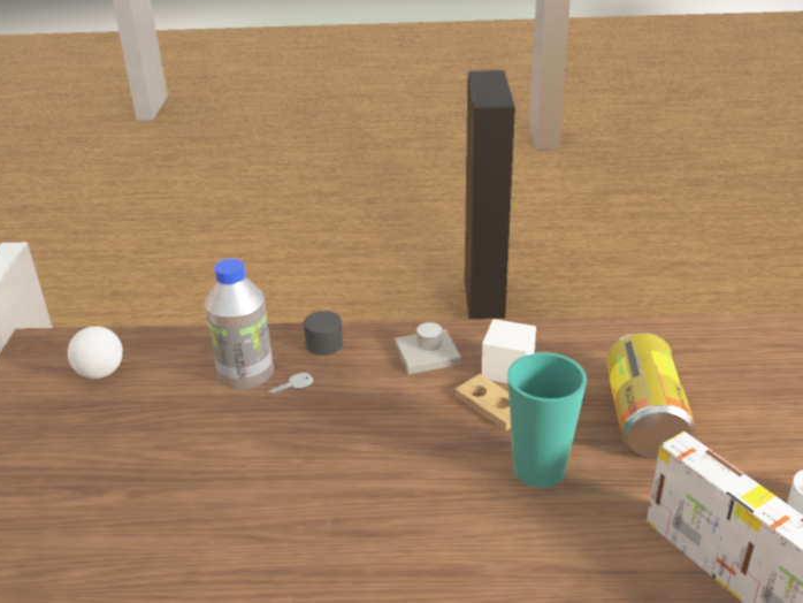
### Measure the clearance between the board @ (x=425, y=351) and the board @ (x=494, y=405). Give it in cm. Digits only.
4

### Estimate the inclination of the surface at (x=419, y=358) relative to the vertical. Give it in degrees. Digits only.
88

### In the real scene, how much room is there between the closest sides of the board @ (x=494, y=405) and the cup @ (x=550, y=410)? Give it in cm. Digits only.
4

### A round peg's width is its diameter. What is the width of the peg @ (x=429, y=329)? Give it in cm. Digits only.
3

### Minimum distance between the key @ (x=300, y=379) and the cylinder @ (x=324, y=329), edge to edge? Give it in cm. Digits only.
4

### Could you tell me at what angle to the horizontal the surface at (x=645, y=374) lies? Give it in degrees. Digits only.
13

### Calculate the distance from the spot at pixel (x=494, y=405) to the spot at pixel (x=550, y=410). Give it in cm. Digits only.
16

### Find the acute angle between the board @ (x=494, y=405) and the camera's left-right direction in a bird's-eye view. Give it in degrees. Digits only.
49

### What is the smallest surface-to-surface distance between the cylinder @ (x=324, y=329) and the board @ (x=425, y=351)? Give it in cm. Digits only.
6

